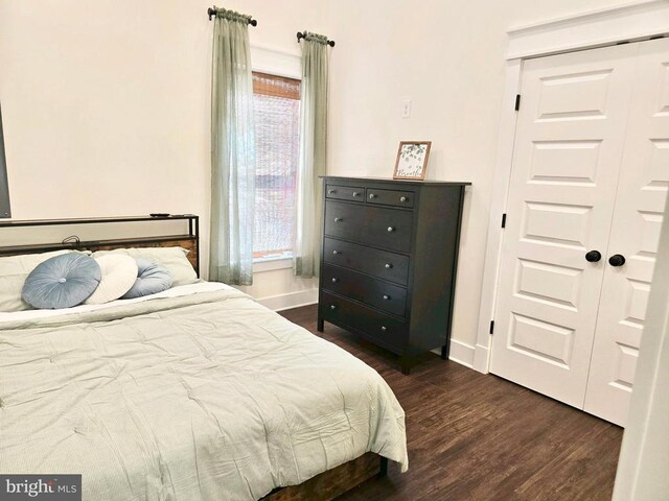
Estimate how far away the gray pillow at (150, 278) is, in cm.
266.8
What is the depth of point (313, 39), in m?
3.840
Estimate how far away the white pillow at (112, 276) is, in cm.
251.8
